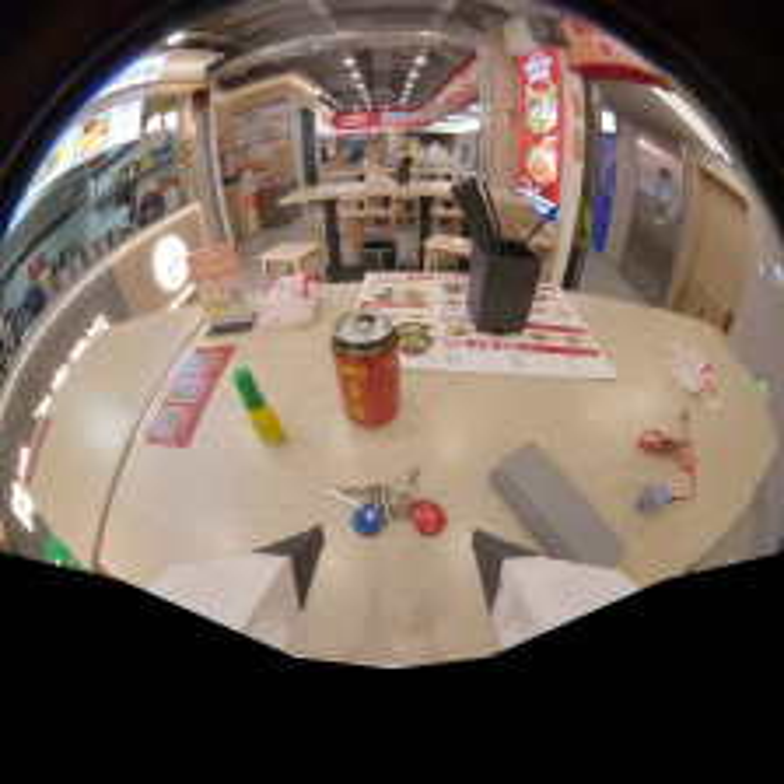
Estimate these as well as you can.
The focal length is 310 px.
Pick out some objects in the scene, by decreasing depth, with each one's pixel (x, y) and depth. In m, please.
wooden stool: [439, 243]; 1.585 m
wooden stool: [288, 253]; 1.501 m
tabletop menu sign: [432, 320]; 0.466 m
tissue packet: [288, 302]; 0.437 m
tabletop menu sign: [215, 278]; 0.411 m
tabletop menu sign: [180, 404]; 0.354 m
yellow glue bottle: [267, 425]; 0.289 m
red soda can: [365, 344]; 0.255 m

